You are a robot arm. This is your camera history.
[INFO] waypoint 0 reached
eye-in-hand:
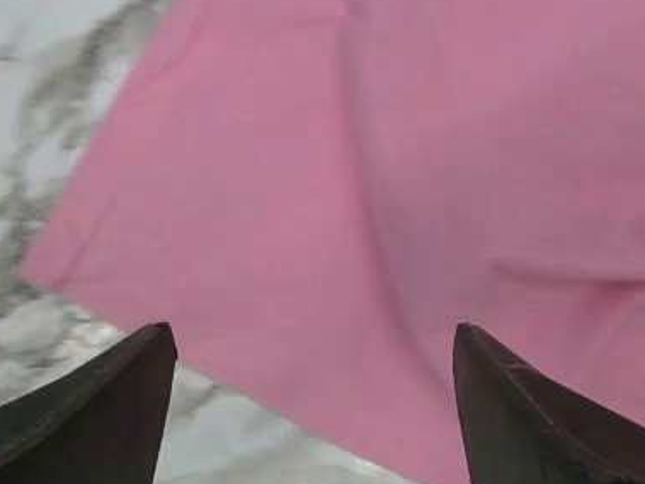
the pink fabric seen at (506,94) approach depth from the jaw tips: 16.9 centimetres.
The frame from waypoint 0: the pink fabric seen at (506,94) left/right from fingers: Right by 8.2 centimetres.
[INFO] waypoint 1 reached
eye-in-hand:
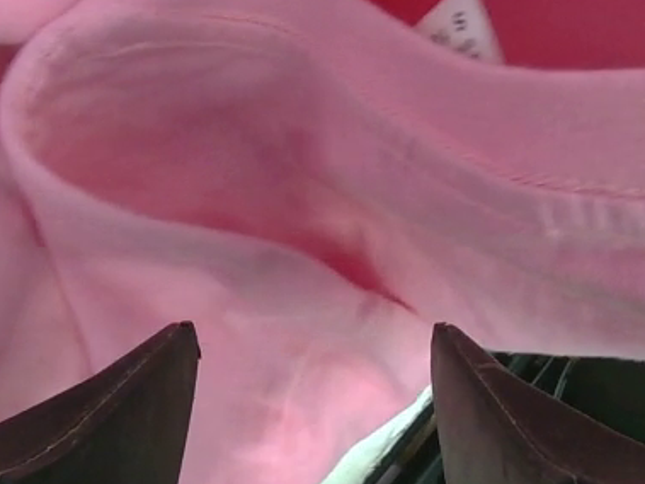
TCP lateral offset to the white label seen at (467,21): Right by 2.9 centimetres.
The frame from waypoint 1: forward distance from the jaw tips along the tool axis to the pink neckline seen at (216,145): 4.3 centimetres.
